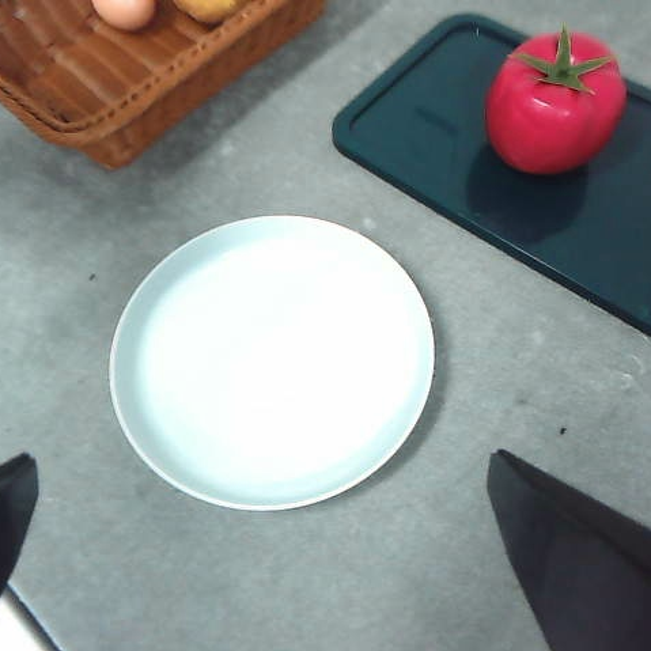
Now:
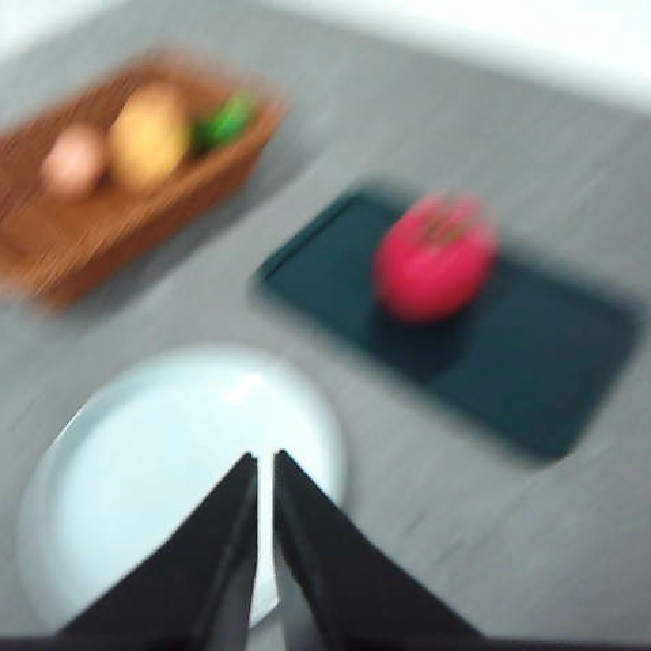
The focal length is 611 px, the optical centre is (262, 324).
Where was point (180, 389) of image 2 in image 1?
[253, 253]
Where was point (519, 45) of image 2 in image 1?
out of view
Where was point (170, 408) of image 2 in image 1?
[243, 274]
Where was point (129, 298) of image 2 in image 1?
[193, 151]
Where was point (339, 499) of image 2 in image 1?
[431, 375]
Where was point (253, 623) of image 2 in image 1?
[339, 498]
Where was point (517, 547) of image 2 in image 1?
[635, 430]
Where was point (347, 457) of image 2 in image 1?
[441, 329]
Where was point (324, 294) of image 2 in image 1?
[416, 144]
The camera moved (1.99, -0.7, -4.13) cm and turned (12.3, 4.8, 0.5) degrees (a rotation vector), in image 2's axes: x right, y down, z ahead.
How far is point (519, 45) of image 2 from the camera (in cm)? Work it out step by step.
Match in image 1: out of view, so can't triangulate
Estimated depth ≈ 69.4 cm
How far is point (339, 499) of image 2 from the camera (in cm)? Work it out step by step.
Match in image 1: (431, 375)
Lens distortion: small
Corrected for the turn = (431, 375) rotated by (-12.3, -4.8, -0.5) degrees = (384, 508)
Parallax in x = 384 − 339 = 45 px
Pixels from centre = 384 − 262 = 122 px
Depth = (focal length × move right − pixels from centre × move ahead) ÷ parallax = (611 × 1.99 − 122 × (-4.13)) ÷ 45 = (1215.89 − (-503.86)) ÷ 45 = 1719.75 ÷ 45 = 38.2 cm
